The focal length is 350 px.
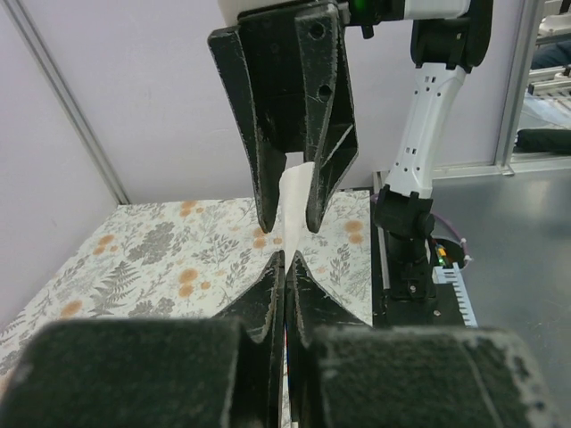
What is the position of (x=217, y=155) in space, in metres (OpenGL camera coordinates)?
(-0.192, 0.155, -0.912)

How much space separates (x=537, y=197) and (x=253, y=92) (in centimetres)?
71.9

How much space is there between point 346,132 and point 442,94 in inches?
12.84

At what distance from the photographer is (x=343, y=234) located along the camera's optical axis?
2.380ft

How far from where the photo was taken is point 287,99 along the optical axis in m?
0.232

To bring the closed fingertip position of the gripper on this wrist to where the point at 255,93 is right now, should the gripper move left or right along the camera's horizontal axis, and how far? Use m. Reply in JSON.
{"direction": "left", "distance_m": 0.020}

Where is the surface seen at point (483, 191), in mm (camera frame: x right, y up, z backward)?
(416, 52, -751)

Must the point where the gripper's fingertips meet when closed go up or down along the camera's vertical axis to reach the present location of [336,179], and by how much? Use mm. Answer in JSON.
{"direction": "up", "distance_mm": 43}

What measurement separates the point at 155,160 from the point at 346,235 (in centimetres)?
56.6

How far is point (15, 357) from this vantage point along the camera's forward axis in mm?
619

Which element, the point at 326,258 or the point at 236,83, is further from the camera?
the point at 326,258

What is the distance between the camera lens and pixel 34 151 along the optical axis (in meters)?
0.775

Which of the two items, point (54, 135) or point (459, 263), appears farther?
point (54, 135)

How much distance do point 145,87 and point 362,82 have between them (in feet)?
1.663

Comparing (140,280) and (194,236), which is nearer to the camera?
(140,280)

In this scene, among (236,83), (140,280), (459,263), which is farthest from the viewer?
(140,280)

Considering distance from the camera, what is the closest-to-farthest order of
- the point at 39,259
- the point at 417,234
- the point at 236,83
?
the point at 236,83 → the point at 417,234 → the point at 39,259

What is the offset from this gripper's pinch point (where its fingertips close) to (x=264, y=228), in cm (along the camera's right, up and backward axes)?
(-1.5, 1.1, -7.1)

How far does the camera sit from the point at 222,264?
0.717 m

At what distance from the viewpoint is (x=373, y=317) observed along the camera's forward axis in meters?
0.557

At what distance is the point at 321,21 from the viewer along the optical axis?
183 millimetres

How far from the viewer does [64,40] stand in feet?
2.563

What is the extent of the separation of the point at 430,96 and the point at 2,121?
0.819m

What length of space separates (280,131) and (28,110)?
790 millimetres

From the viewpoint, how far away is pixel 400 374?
32 mm

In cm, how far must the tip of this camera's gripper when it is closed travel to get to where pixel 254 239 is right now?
62.0

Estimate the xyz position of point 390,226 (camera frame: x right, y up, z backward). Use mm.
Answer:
(160, -19, -562)
